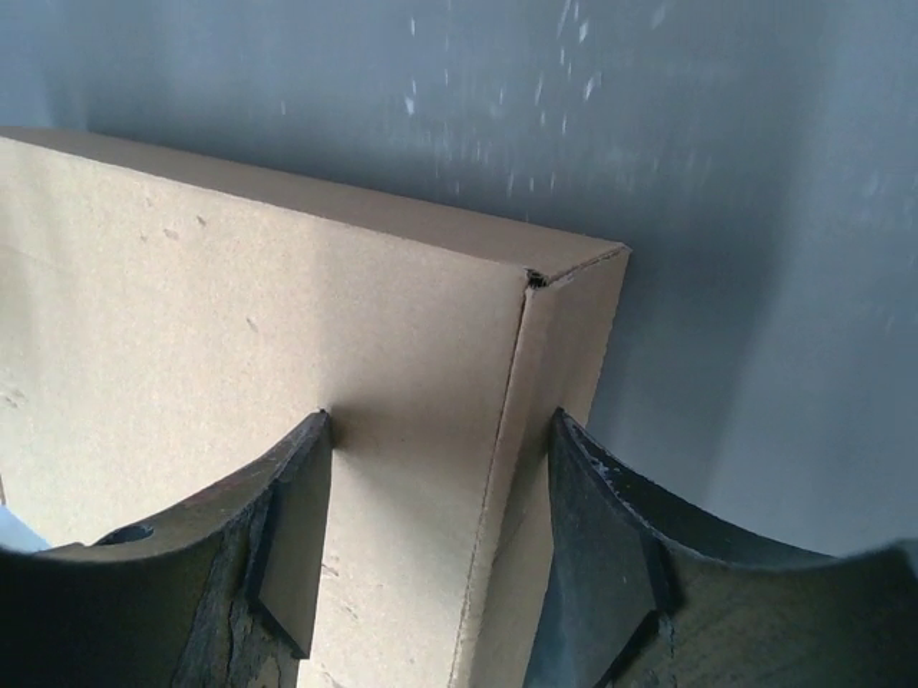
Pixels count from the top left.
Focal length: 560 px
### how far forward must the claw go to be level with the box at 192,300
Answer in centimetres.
~3.4 cm

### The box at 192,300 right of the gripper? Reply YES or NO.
NO

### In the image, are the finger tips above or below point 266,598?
above

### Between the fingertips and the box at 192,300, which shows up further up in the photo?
the box at 192,300

